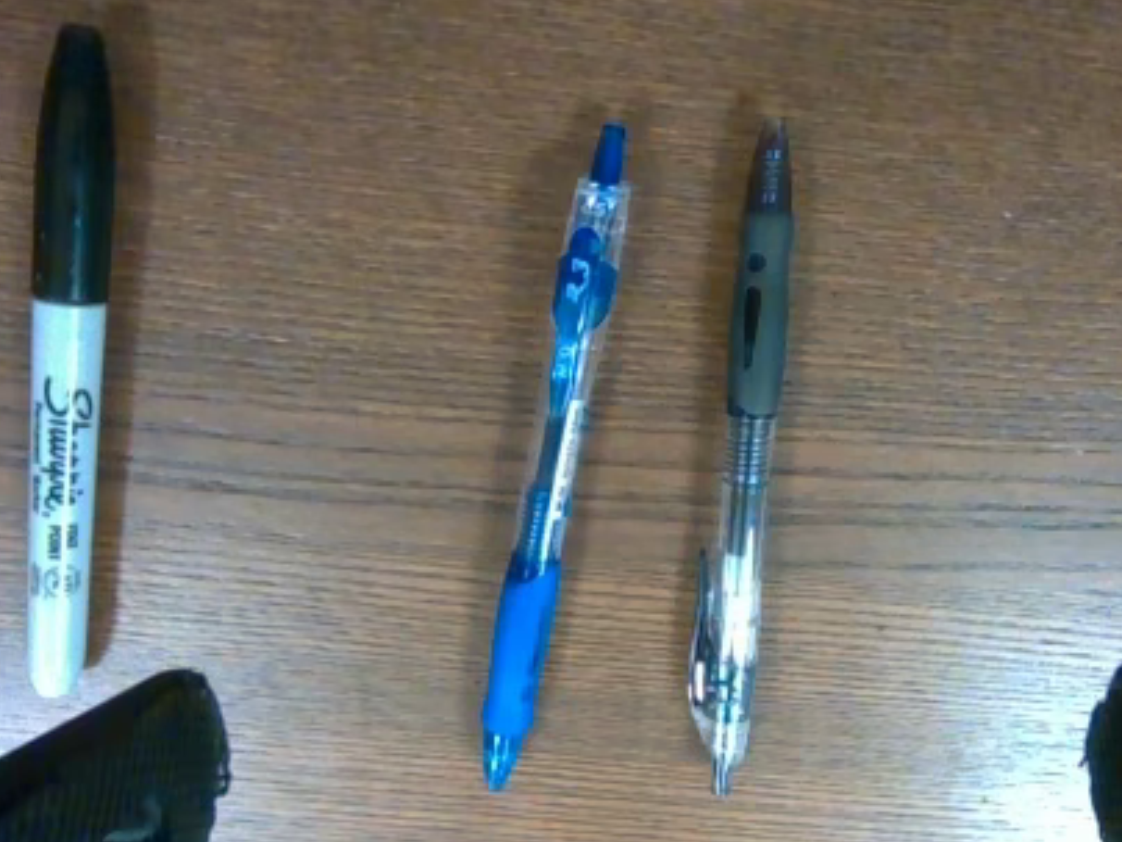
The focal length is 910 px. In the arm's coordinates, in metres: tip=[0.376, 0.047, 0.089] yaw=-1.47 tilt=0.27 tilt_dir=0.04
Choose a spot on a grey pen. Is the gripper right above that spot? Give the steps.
Grey pen: at (731, 565)
Going straight down, the gripper lands at: (657, 467)
Offset right in the picture ≈ 0.016 m
Offset up in the picture ≈ -0.020 m
Picture right, in the arm's axes = (cos(yaw), sin(yaw)) = (cos(-1.47), sin(-1.47)) = (0.101, -0.995)
Picture up, in the arm's axes = (-sin(yaw), cos(yaw)) = (0.995, 0.101)
Move = offset right × picture right + offset up × picture up = 0.016 × (0.101, -0.995) + (-0.020) × (0.995, 0.101) = (-0.018, -0.018) m
Target = tip + move = (0.376, 0.047) + (-0.018, -0.018) = (0.358, 0.029) m
Length of the move = √((-0.018)² + (-0.018)²) = 0.025 m
Lined up (within 0.02 m)? 0.025 ≥ 0.02, so no
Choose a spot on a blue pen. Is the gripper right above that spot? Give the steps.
Blue pen: at (601, 195)
Going straight down, the gripper lands at: (657, 467)
Offset right in the picture ≈ -0.010 m
Offset up in the picture ≈ 0.055 m
Picture right, in the arm's axes = (cos(yaw), sin(yaw)) = (cos(-1.47), sin(-1.47)) = (0.101, -0.995)
Picture up, in the arm's axes = (-sin(yaw), cos(yaw)) = (0.995, 0.101)
Move = offset right × picture right + offset up × picture up = -0.010 × (0.101, -0.995) + 0.055 × (0.995, 0.101) = (0.054, 0.016) m
Target = tip + move = (0.376, 0.047) + (0.054, 0.016) = (0.430, 0.063) m
Length of the move = √(0.054² + 0.016²) = 0.056 m
Lined up (within 0.02 m)? 0.056 ≥ 0.02, so no
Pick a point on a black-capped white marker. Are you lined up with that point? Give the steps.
Black-capped white marker: at (76, 148)
Going straight down, the gripper lands at: (657, 467)
Offset right in the picture ≈ -0.107 m
Offset up in the picture ≈ 0.064 m
Picture right, in the arm's axes = (cos(yaw), sin(yaw)) = (cos(-1.47), sin(-1.47)) = (0.101, -0.995)
Picture up, in the arm's axes = (-sin(yaw), cos(yaw)) = (0.995, 0.101)
Move = offset right × picture right + offset up × picture up = -0.107 × (0.101, -0.995) + 0.064 × (0.995, 0.101) = (0.053, 0.113) m
Target = tip + move = (0.376, 0.047) + (0.053, 0.113) = (0.429, 0.160) m
Length of the move = √(0.053² + 0.113²) = 0.125 m
Lined up (within 0.02 m)? 0.125 ≥ 0.02, so no
